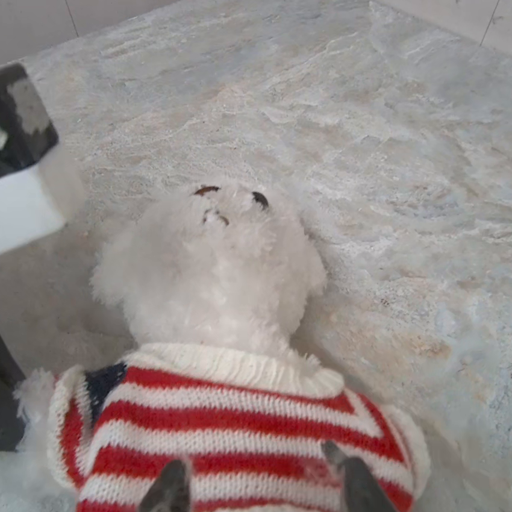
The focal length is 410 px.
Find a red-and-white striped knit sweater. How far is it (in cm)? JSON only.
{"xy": [238, 412], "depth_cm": 16.6}
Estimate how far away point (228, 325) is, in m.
0.194
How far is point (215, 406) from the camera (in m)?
0.166
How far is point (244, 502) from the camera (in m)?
0.146
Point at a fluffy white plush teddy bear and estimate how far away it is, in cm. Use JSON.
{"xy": [211, 271], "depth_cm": 20.5}
